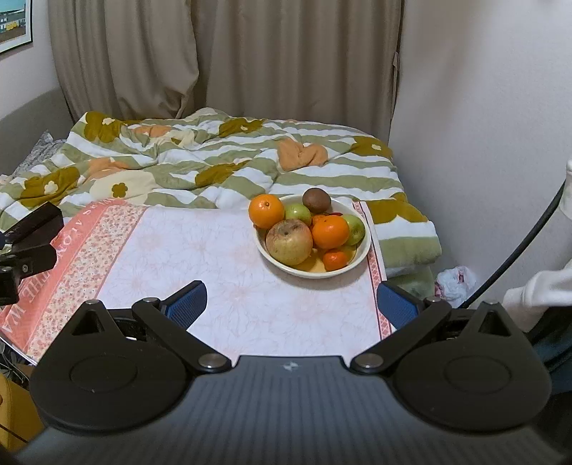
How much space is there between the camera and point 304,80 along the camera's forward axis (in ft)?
4.484

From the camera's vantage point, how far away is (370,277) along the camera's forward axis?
41.5cm

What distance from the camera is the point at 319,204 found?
475mm

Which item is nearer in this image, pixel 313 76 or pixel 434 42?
pixel 434 42

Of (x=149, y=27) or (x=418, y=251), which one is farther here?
(x=149, y=27)

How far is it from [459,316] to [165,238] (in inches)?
19.06

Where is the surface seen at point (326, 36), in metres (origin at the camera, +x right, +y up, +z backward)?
(0.199, 0.987, -1.181)

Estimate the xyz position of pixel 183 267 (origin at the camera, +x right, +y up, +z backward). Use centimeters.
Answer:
(-17.7, -7.8, -41.7)

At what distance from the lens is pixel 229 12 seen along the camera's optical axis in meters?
1.075

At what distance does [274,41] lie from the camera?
48.05 inches

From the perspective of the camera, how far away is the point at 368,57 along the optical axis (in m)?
1.244

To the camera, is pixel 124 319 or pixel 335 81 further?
pixel 335 81

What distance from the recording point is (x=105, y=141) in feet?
3.290

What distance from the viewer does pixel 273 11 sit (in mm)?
1097

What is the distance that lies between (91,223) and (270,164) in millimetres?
650

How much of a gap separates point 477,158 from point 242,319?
0.814 metres

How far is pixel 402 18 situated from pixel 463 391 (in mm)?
1588

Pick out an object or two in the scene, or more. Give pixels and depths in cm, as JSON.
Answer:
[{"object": "cloth-covered table", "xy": [200, 258], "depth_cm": 43.4}, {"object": "small mandarin", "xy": [335, 259], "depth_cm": 40.5}, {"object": "crumpled bag", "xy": [456, 281], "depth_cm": 71.8}, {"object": "wall", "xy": [483, 125], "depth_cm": 63.3}, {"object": "large yellowish apple", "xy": [289, 241], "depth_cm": 38.5}, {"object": "white bowl", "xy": [357, 259], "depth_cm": 40.1}]
